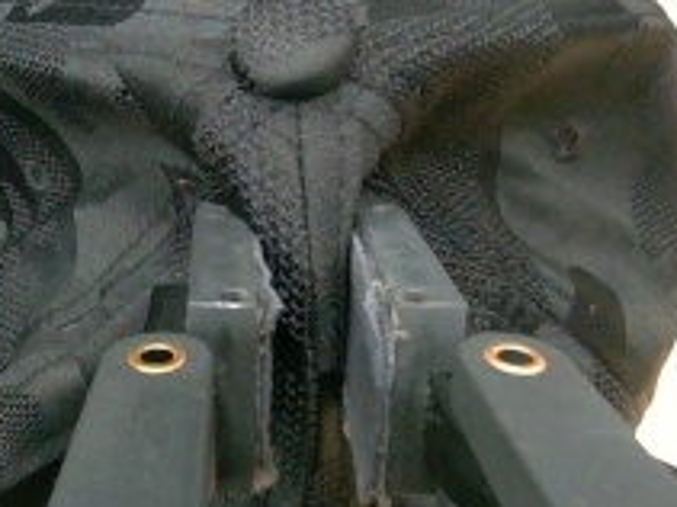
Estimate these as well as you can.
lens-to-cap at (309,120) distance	10.4 centimetres.
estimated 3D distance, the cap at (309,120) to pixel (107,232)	4.6 centimetres.
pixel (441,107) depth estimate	11.8 centimetres.
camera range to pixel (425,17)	11.8 centimetres.
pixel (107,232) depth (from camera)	12.3 centimetres.
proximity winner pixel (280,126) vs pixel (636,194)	Pixel (280,126).
